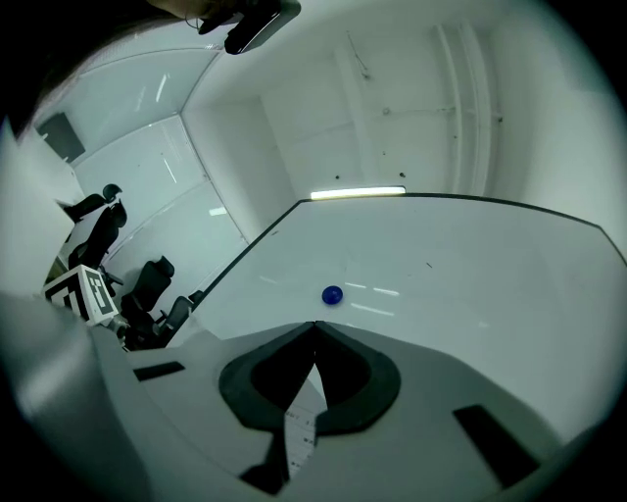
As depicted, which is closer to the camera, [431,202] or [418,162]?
[431,202]

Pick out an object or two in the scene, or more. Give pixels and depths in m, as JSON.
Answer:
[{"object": "magnet", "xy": [332, 294], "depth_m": 0.197}]

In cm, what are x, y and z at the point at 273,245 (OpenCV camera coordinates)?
(-10.5, -0.9, 36.9)

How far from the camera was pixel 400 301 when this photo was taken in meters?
0.17

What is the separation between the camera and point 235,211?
2443mm

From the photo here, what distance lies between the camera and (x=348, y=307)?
185mm

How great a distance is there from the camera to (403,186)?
1436 mm

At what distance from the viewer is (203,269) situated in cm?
209.1

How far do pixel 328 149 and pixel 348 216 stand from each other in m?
2.50

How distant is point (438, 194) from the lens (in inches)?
12.91

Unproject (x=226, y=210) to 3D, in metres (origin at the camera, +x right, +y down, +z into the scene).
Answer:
(-1.532, -0.673, 2.313)

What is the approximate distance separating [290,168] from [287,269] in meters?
3.19

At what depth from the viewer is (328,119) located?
74.38 inches

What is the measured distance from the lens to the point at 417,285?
0.17 m

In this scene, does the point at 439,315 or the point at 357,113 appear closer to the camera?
the point at 439,315

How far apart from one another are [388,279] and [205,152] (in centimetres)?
290.0

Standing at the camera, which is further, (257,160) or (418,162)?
(257,160)

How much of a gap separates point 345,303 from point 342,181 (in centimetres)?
273.7
